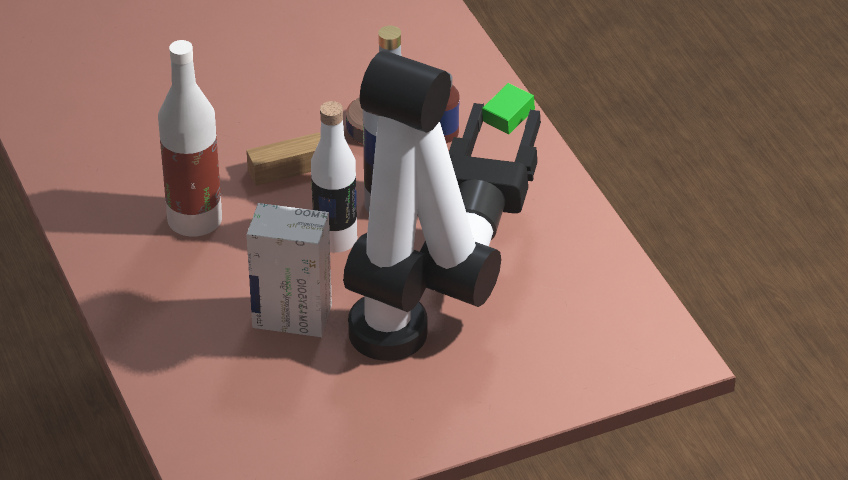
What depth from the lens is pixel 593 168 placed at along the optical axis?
470.6 centimetres

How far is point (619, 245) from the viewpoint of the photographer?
349.5 cm

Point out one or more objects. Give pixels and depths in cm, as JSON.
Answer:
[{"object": "block", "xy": [282, 159], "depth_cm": 357.2}]

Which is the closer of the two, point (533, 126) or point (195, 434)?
point (195, 434)

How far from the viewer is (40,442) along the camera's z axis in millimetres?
4201

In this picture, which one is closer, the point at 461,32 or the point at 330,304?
the point at 330,304

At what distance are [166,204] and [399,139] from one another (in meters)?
0.486

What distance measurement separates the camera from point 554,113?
482.2 cm

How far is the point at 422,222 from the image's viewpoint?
10.663 feet

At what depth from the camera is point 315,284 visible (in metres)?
3.299

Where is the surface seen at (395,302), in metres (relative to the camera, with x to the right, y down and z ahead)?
(-0.036, 0.080, 3.258)

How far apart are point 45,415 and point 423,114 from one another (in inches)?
54.16

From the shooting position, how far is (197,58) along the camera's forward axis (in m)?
3.796

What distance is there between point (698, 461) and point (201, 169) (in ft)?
3.761

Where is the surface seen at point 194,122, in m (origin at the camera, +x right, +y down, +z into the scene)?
(-0.304, -0.156, 3.380)

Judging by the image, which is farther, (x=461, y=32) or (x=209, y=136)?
(x=461, y=32)

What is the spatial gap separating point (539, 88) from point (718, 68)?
35.3 cm

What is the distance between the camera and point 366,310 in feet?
10.895
